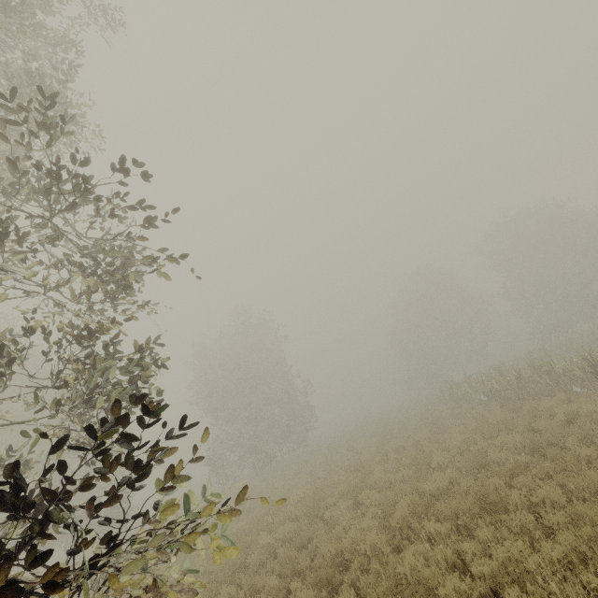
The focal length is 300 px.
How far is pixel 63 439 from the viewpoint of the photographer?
94.5 inches

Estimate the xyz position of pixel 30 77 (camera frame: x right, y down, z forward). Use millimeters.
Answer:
(-5815, -4804, 6473)

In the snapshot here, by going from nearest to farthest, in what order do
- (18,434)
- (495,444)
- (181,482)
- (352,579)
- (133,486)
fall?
(133,486), (181,482), (352,579), (495,444), (18,434)

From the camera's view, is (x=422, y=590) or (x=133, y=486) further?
(x=422, y=590)

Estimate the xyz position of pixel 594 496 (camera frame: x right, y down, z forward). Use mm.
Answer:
(5142, 3436, 5199)

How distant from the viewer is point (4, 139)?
139 inches

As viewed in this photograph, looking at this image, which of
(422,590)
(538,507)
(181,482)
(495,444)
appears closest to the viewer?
(181,482)

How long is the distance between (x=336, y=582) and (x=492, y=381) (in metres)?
15.3

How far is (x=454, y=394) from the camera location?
22.0m

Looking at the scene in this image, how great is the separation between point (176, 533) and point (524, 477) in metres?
7.50

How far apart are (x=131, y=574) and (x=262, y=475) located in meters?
27.0

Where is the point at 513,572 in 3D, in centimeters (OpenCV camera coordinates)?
(307, 391, 428)

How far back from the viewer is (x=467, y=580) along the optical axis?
433 centimetres

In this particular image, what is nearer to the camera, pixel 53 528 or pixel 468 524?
pixel 53 528

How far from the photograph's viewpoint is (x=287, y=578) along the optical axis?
669cm

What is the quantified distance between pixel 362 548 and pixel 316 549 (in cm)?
241

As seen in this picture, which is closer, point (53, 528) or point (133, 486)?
point (133, 486)

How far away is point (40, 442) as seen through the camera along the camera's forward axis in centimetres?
1744

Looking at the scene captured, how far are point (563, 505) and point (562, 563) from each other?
1795 mm
